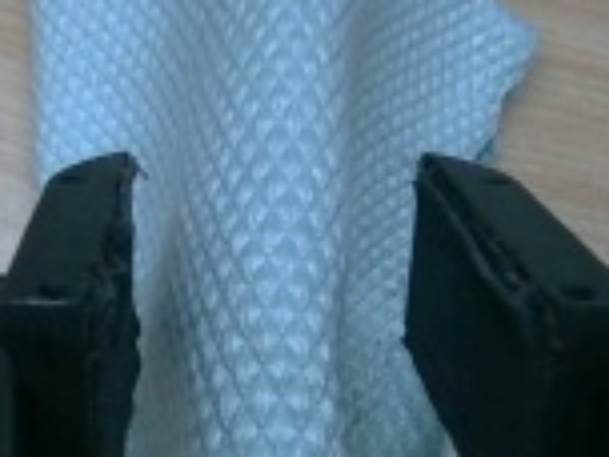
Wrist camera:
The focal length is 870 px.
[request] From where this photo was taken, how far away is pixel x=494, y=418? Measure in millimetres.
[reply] I'd estimate 80 mm.
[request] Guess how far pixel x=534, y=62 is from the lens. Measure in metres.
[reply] 0.171 m.
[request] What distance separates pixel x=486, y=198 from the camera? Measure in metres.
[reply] 0.089 m from the camera.
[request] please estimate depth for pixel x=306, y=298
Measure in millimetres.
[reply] Roughly 89 mm from the viewpoint.
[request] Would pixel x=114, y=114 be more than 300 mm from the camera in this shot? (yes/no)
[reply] No
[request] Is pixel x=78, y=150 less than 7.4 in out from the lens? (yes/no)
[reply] Yes
